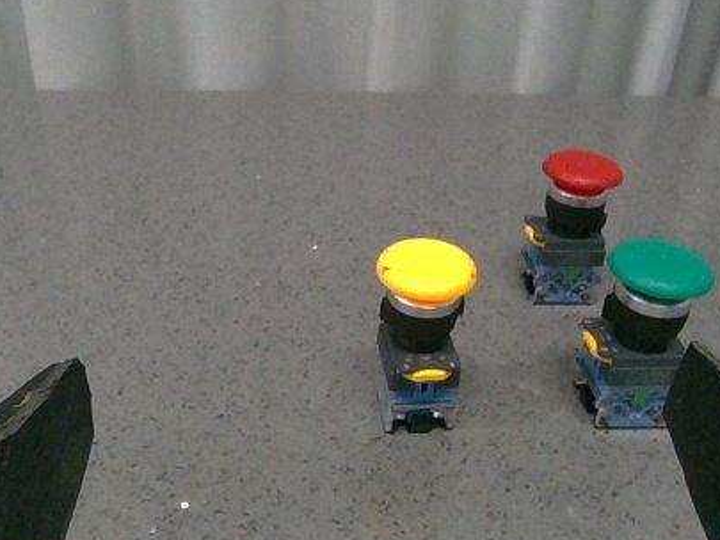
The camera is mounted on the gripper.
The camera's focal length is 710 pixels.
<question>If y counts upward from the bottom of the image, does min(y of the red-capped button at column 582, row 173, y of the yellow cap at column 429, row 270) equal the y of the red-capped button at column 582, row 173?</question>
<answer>No</answer>
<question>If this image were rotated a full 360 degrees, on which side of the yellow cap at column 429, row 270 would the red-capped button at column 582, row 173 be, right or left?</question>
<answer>Right</answer>
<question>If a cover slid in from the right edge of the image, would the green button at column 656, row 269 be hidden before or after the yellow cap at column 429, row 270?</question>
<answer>Before</answer>
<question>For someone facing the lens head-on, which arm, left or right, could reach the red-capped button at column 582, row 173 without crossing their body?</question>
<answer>Left</answer>
